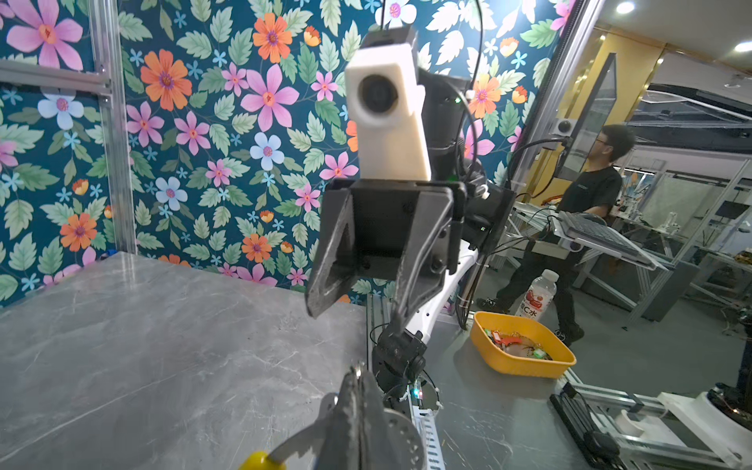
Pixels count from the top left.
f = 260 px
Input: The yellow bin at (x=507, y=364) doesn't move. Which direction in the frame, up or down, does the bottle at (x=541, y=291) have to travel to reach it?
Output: down
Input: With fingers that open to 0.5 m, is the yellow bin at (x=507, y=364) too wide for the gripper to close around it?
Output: No
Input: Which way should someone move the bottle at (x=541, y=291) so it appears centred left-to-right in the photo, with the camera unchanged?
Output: left
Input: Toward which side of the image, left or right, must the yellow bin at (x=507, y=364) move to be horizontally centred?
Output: left
